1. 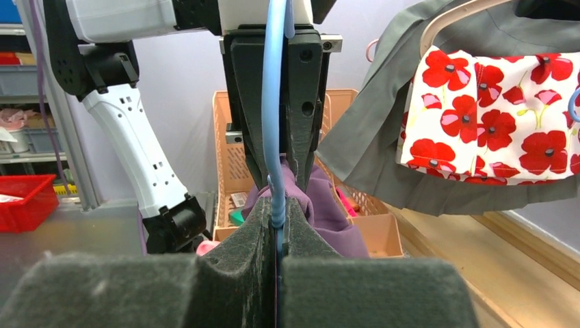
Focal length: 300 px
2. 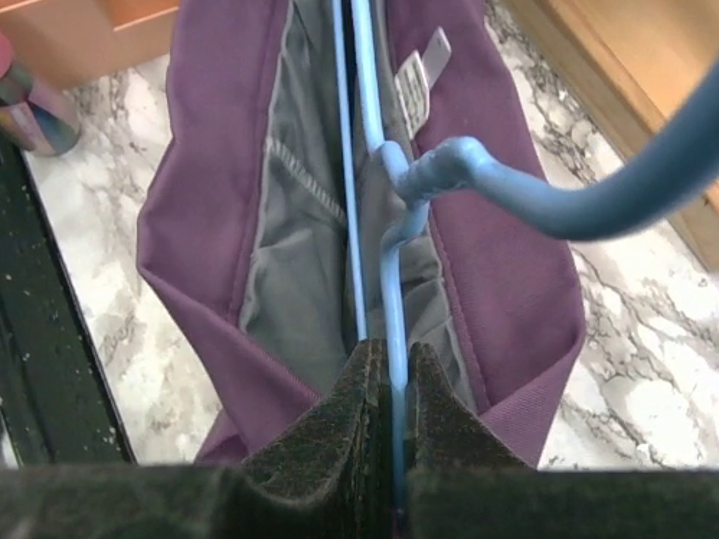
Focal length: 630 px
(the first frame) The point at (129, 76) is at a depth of 16.8in.
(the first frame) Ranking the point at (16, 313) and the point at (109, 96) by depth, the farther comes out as the point at (109, 96).
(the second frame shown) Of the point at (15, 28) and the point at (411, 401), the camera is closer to the point at (411, 401).
